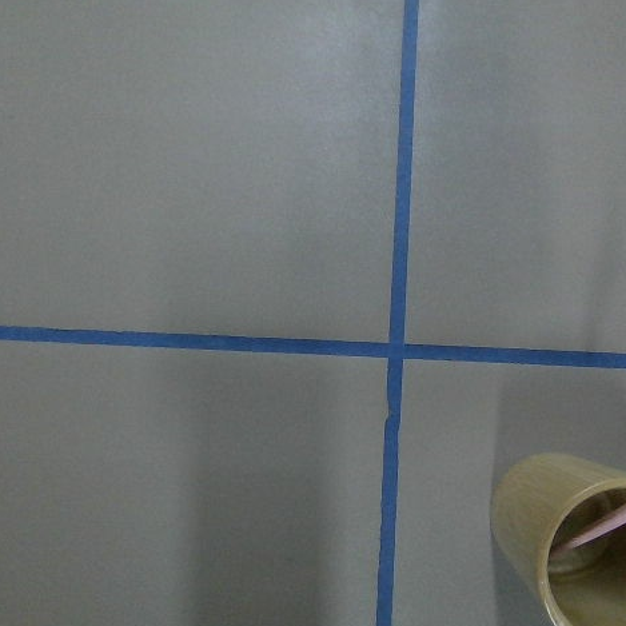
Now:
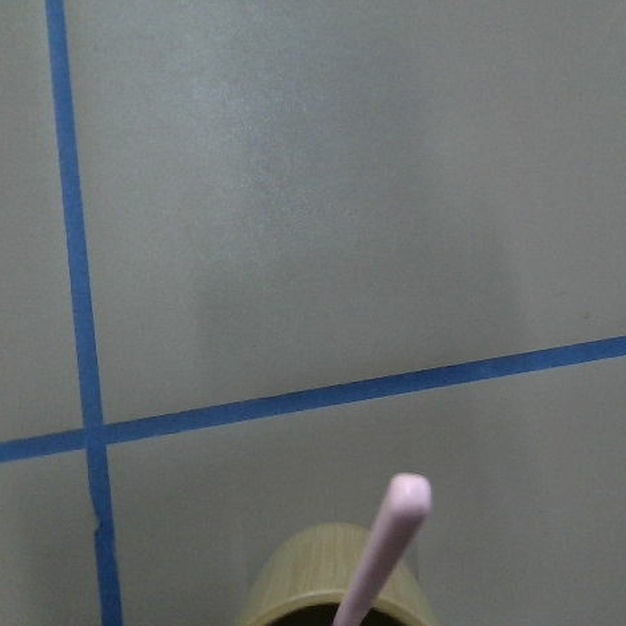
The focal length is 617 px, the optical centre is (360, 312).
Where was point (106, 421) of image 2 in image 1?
[405, 341]
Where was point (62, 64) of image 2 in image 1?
[412, 63]
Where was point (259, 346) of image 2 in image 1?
[529, 309]
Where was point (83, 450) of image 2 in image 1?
[386, 359]
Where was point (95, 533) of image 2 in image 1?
[386, 420]
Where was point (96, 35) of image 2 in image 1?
[441, 43]
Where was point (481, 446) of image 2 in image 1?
out of view
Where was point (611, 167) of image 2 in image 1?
out of view
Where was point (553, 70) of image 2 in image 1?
out of view
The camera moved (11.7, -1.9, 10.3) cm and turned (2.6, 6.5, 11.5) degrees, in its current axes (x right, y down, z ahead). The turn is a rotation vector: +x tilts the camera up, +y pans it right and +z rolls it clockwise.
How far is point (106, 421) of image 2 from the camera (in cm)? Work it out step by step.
Same point in image 1: (405, 341)
Lens distortion: small
Corrected for the turn = (405, 341) rotated by (-2.6, -6.5, -11.5) degrees = (343, 366)
Parallax in x = 343 - 106 = 237 px
Pixels from centre = 343 - 360 = -17 px
Depth = (focal length × move right - pixels from centre × move ahead) / parallax = (617 × 11.7 - (-17) × 10.3) / 237 = (7218.9 - (-175.1)) / 237 = 7394 / 237 = 31.2 cm
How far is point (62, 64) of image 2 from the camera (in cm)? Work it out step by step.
Same point in image 1: (412, 63)
Lens distortion: small
Corrected for the turn = (412, 63) rotated by (-2.6, -6.5, -11.5) degrees = (295, 96)
Parallax in x = 295 - 62 = 233 px
Pixels from centre = 295 - 360 = -65 px
Depth = (focal length × move right - pixels from centre × move ahead) / parallax = (617 × 11.7 - (-65) × 10.3) / 233 = (7218.9 - (-669.5)) / 233 = 7888.4 / 233 = 33.9 cm
